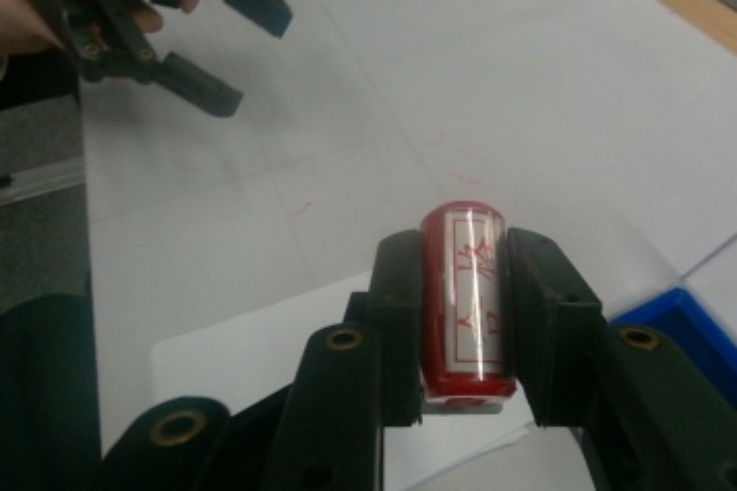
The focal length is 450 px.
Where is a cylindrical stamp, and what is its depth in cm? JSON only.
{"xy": [464, 303], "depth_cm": 9.0}
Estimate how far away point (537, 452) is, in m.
0.197
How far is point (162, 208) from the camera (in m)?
0.267
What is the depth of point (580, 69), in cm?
35.9
